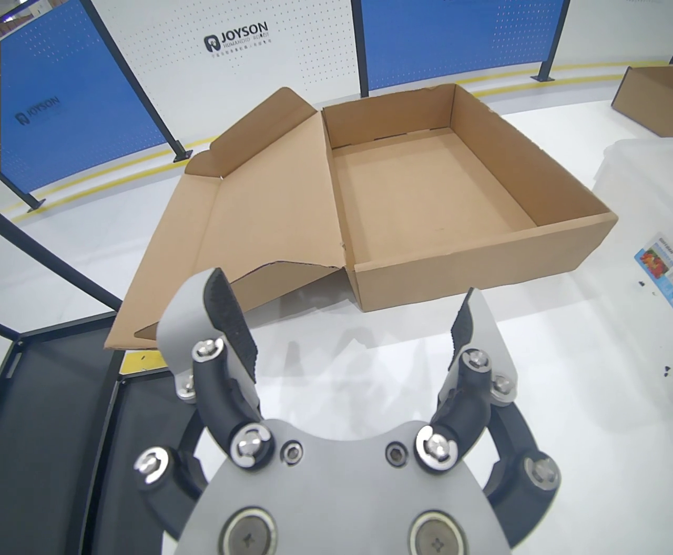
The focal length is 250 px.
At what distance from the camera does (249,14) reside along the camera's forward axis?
1266mm

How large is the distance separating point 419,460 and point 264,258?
231mm

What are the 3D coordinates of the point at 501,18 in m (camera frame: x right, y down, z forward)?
(1.055, -1.635, 1.395)

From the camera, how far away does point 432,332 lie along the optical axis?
22.6cm

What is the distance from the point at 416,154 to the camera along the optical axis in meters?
0.384

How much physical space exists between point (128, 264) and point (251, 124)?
1.014 meters

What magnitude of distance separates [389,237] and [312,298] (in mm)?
119

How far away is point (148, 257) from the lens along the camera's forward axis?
0.313 meters

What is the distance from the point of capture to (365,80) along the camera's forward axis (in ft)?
5.137

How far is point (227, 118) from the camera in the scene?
1641 millimetres

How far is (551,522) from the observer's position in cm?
13.8

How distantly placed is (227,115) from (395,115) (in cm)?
168.3

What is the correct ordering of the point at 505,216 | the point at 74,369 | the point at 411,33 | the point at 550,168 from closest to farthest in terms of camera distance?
the point at 550,168 < the point at 505,216 < the point at 74,369 < the point at 411,33

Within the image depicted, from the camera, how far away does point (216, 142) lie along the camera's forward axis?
1.324 ft

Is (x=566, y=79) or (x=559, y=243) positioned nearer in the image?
(x=559, y=243)

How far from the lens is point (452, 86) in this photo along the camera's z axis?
0.369 metres

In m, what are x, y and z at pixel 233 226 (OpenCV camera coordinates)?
(-0.133, -0.069, 0.332)

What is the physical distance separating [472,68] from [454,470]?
238.1cm

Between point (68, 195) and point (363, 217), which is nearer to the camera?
point (363, 217)

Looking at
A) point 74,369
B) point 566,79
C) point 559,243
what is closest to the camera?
point 559,243

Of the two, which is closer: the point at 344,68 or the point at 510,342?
the point at 510,342

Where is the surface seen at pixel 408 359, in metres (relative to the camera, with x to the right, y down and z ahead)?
(0.065, 0.070, 0.216)

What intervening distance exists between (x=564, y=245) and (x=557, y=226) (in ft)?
0.085
